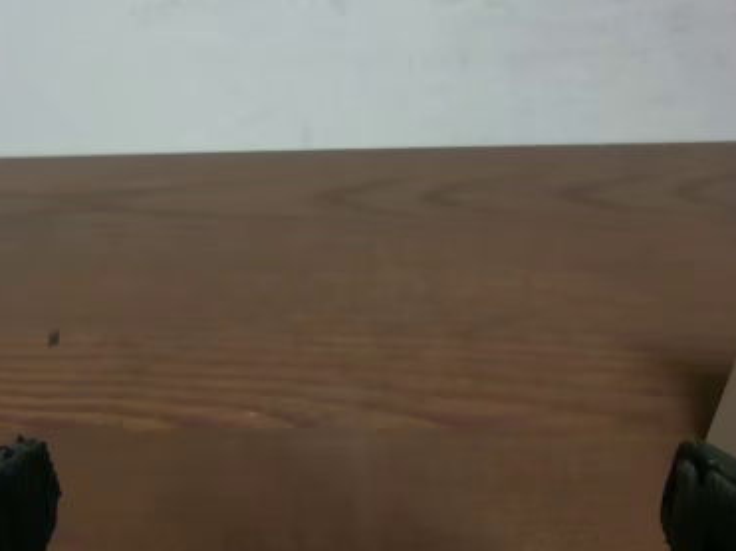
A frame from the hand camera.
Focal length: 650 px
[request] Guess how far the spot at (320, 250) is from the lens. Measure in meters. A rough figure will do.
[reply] 0.46
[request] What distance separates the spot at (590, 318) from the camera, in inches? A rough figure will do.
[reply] 15
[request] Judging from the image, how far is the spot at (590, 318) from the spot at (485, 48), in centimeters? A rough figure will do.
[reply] 28
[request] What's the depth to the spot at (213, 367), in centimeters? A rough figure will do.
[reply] 36
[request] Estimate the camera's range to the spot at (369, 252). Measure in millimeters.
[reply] 458
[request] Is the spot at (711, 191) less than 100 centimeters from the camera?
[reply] yes
